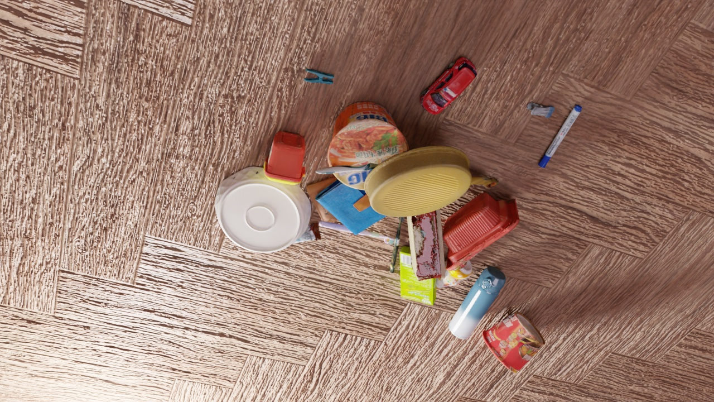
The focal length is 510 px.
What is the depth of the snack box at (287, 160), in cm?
100.4
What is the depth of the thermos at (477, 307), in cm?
130.1
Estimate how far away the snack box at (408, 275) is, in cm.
123.7
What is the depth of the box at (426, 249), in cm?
111.2
